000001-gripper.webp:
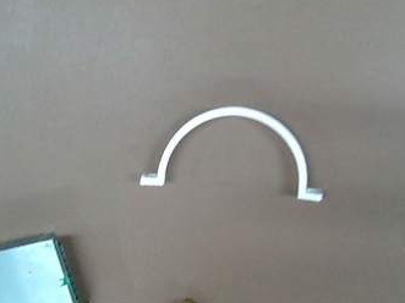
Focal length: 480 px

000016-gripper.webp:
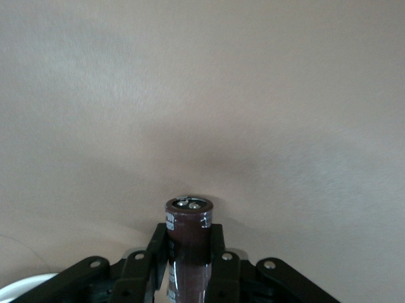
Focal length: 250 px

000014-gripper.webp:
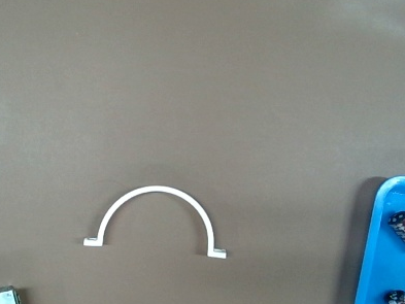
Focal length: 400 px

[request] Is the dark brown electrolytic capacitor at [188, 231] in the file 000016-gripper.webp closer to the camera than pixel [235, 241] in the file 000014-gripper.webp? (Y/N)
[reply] Y
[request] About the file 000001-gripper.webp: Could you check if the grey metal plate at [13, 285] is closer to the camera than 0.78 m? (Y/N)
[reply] Y
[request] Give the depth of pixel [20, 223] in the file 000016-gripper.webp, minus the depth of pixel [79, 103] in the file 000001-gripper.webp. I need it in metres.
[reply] -0.357 m
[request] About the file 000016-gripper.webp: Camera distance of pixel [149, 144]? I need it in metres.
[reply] 0.168 m
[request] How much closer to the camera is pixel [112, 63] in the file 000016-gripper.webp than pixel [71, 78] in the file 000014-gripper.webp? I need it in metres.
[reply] 0.399 m
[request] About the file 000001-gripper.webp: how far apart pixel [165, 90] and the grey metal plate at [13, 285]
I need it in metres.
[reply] 0.272 m
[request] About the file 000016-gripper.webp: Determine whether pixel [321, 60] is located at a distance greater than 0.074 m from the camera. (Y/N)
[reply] Y
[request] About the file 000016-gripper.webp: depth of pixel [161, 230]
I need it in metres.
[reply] 0.151 m
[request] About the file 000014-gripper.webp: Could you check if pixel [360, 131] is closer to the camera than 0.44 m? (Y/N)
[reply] N
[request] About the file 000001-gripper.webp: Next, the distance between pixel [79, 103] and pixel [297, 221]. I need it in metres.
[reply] 0.278 m
